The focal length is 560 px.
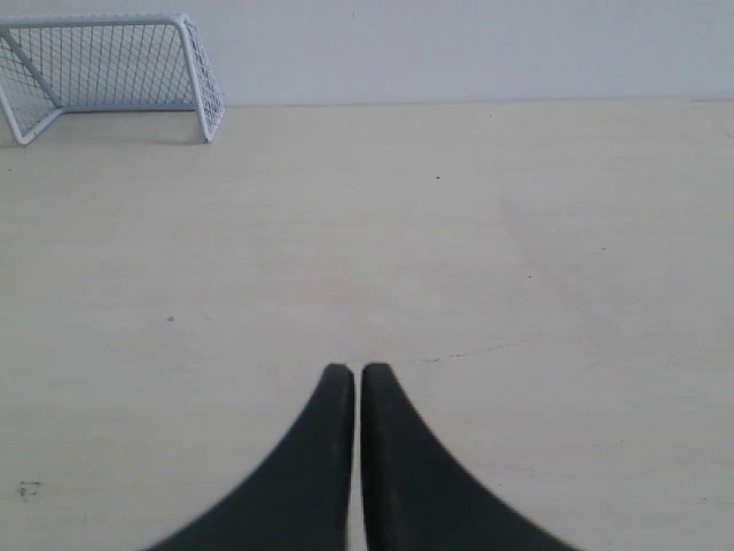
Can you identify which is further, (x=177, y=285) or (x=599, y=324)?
(x=177, y=285)

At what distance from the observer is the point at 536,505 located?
0.278 m

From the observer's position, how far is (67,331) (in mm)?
381

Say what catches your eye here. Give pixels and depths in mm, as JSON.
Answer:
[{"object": "whole goal", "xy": [108, 69], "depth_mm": 623}]

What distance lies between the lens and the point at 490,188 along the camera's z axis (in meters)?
0.510

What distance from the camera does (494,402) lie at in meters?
0.326

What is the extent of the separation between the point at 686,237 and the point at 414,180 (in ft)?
0.741

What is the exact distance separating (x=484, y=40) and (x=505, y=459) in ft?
1.522

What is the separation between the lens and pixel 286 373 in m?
0.346

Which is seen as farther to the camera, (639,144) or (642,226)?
(639,144)

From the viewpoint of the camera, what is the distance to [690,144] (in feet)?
1.861

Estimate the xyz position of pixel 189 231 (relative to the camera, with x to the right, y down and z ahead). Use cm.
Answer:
(-14.5, -1.7, 46.8)

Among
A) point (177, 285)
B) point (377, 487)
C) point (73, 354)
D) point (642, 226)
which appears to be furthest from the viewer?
point (642, 226)

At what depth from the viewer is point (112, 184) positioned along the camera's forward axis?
1.744ft

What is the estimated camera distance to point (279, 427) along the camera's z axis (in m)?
0.316

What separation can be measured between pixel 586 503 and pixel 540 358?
92mm

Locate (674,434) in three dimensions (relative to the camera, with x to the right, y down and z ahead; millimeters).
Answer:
(167, 98, 307)
